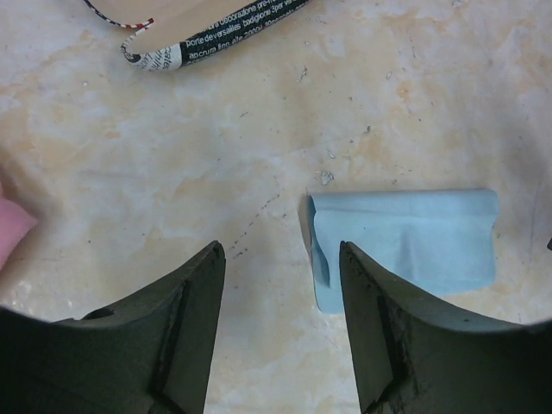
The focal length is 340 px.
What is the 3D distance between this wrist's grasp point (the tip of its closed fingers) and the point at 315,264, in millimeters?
55

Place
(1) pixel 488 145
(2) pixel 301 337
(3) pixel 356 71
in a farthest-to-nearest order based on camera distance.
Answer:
1. (1) pixel 488 145
2. (3) pixel 356 71
3. (2) pixel 301 337

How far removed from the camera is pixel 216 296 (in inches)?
5.11

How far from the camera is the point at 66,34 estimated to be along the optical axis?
0.172m

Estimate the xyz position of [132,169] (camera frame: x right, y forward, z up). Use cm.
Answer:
(-7.8, 17.6, 2.0)

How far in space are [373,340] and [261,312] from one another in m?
0.103

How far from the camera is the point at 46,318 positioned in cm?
16.0

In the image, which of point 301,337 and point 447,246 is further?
point 447,246

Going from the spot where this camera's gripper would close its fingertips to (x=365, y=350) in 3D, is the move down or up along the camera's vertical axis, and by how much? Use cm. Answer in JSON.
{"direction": "down", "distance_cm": 2.5}

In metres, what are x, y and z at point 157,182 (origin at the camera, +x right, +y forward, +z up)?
(-0.066, 0.179, 0.013)

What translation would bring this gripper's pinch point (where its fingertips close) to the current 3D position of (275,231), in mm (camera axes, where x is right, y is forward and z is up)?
(-4, 46, 5)

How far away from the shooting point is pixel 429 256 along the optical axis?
0.221 meters

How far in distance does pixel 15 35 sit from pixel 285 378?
0.747ft

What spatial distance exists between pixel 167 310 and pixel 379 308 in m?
0.053

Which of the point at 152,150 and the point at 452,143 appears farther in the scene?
the point at 452,143

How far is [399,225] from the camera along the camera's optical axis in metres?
0.216

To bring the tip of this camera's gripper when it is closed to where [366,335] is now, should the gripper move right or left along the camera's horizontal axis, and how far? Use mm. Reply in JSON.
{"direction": "right", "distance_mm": 25}

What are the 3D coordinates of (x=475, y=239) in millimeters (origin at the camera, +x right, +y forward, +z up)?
(136, 232, -22)

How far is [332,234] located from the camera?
0.652ft

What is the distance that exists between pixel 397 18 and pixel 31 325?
0.262 metres

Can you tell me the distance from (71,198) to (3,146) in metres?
0.039

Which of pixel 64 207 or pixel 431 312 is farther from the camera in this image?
pixel 64 207

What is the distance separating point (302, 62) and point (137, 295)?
0.563 feet

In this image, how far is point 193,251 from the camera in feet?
0.596

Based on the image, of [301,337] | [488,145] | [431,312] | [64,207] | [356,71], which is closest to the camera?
[431,312]

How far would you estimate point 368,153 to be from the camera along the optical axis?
21.5 cm

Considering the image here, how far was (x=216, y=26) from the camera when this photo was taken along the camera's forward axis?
14.0cm
